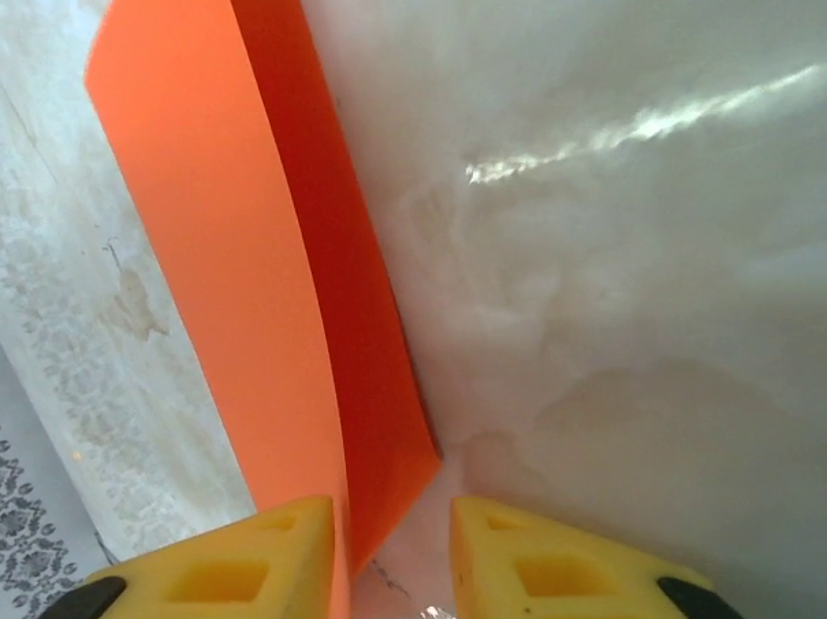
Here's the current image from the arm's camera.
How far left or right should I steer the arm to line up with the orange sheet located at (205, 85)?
Left by 0.033 meters
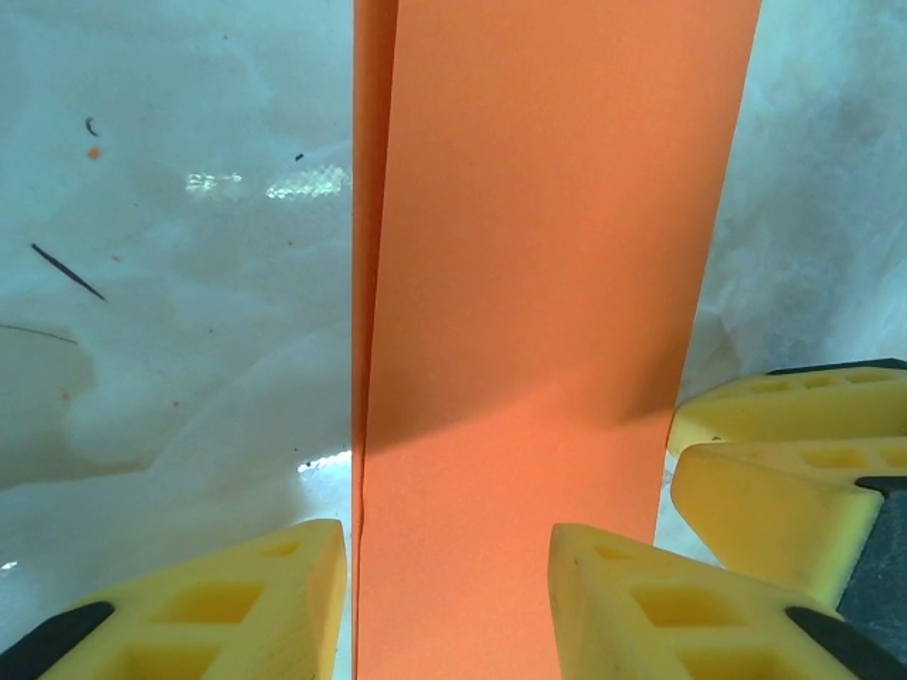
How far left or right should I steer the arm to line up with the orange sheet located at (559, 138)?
Right by 0.021 meters
